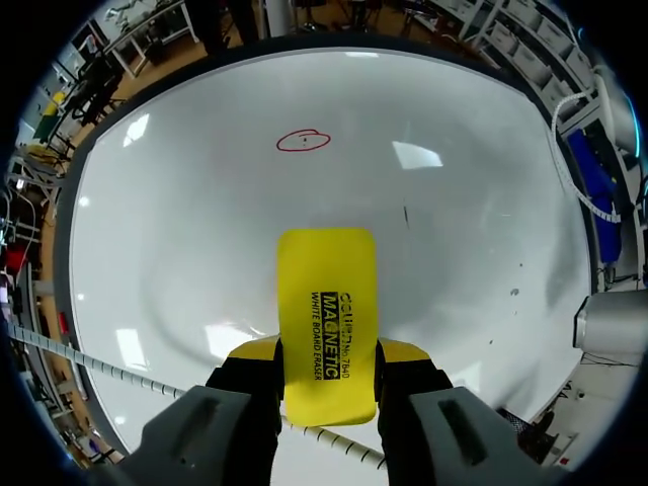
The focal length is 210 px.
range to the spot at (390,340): 93mm.
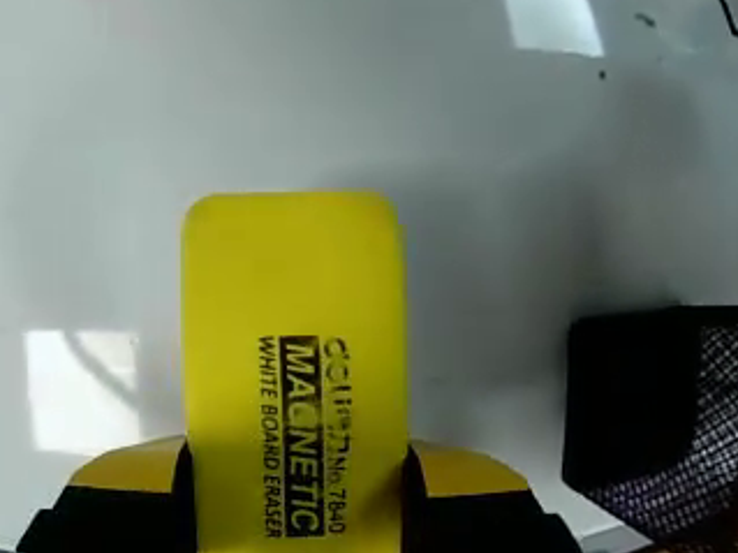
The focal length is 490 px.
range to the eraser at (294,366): 93mm.
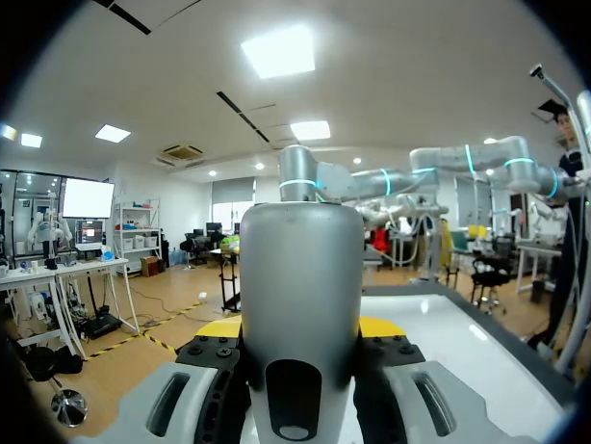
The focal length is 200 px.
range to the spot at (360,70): 1666mm.
